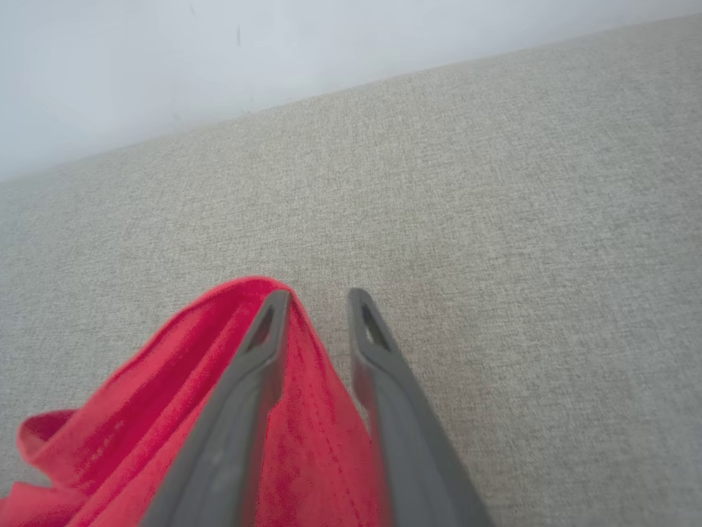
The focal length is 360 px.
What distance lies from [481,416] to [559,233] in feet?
0.298

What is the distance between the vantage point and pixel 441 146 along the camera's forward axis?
0.214 meters

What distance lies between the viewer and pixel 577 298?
0.487 feet

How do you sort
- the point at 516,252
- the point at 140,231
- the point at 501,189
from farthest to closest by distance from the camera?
the point at 140,231, the point at 501,189, the point at 516,252

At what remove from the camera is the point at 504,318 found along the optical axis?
15.0 centimetres

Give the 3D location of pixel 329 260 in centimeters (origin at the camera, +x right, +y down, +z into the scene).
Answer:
(-1.1, -0.2, 18.4)

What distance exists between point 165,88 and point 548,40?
0.425 meters

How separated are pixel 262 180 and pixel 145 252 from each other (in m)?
0.087

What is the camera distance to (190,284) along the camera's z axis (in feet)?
0.637

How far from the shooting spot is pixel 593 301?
14.7 cm

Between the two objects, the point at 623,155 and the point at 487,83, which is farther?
the point at 487,83

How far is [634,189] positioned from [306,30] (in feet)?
1.114

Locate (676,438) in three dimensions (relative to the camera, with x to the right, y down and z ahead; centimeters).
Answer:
(11.1, 5.9, 11.7)

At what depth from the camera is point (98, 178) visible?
28.6cm

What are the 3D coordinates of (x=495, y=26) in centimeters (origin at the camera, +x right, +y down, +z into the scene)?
(14.6, -24.0, 38.1)

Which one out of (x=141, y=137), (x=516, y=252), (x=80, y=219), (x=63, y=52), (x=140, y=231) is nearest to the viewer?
(x=516, y=252)

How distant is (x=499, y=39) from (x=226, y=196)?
34.2cm

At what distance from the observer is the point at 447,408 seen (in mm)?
135

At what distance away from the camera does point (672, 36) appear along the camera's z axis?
0.781 feet

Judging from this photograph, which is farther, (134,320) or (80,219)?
(80,219)

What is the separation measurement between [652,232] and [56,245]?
0.353 metres

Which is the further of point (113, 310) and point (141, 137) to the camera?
point (141, 137)

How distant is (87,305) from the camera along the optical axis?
20.2 centimetres
